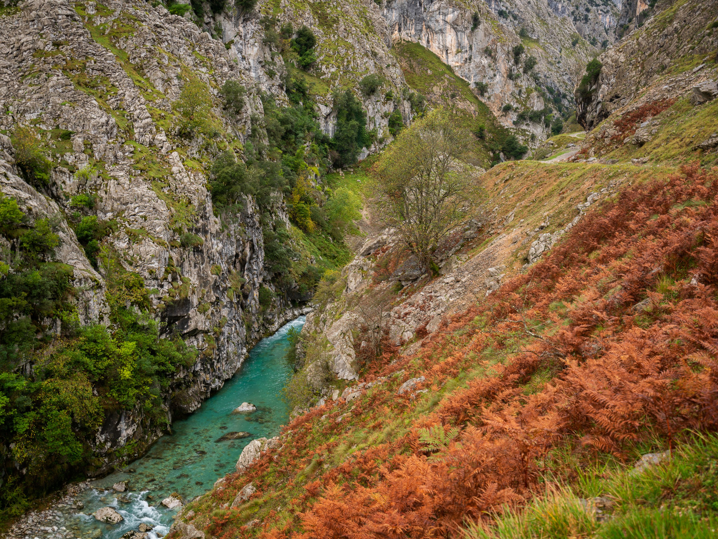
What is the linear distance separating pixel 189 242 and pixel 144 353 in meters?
10.6

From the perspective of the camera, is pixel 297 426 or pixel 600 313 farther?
pixel 297 426

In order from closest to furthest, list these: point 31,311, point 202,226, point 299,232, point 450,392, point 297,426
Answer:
1. point 450,392
2. point 297,426
3. point 31,311
4. point 202,226
5. point 299,232

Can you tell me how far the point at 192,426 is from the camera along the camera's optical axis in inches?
1011

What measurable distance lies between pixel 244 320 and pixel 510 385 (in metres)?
37.4

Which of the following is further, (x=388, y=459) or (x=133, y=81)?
(x=133, y=81)

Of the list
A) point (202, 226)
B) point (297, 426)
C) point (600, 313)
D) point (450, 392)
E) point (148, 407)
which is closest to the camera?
point (600, 313)

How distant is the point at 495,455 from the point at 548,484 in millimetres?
1266

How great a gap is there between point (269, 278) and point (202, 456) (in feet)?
97.6

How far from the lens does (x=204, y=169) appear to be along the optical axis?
115 feet

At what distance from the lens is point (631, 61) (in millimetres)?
39563

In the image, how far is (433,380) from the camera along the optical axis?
37.6 ft

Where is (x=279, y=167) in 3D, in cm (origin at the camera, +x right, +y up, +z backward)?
(-1216, 1535, -5116)

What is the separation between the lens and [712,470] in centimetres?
292

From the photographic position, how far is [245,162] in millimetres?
44622

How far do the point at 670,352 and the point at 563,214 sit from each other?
51.9 feet

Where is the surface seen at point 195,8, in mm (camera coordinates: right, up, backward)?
(-29583, 46917, -60334)

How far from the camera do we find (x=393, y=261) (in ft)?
96.5

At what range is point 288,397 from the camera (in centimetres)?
2325

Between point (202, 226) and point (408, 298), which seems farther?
point (202, 226)

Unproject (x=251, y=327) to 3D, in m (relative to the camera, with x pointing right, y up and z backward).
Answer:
(-13.48, -7.22, -42.03)

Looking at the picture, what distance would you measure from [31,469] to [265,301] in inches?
1194

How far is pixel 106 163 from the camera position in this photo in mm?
29302
